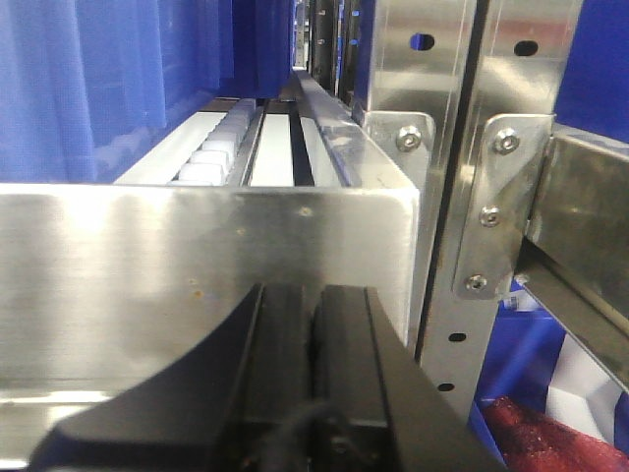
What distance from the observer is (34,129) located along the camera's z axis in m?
0.168

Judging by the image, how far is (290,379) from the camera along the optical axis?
0.079 meters

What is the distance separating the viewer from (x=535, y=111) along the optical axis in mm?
270

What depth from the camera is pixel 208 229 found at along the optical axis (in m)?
0.120

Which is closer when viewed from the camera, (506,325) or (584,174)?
(584,174)

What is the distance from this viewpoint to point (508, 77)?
259 millimetres

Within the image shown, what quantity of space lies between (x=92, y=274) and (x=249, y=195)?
5.1cm

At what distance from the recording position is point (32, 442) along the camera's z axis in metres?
0.146

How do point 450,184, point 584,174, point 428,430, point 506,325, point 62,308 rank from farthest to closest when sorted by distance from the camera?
point 506,325
point 450,184
point 584,174
point 62,308
point 428,430

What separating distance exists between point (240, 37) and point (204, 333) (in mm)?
517

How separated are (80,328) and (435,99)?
204 millimetres

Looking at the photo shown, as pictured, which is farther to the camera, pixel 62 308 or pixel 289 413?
pixel 62 308

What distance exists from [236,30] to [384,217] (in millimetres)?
501

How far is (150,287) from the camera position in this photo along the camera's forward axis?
0.419 ft

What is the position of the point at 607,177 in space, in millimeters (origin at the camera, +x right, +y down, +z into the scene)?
(146, -17, 233)

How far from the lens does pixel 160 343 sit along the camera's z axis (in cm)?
13.1

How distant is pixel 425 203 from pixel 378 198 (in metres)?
0.180

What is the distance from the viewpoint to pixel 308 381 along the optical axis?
0.079 metres

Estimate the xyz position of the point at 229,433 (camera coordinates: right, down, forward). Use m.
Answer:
(-0.009, 0.028, 0.061)

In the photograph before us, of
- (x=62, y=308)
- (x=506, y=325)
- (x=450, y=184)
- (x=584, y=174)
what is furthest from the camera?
(x=506, y=325)

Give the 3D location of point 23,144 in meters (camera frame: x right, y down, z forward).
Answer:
(-0.095, -0.024, 0.165)

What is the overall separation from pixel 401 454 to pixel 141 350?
92mm
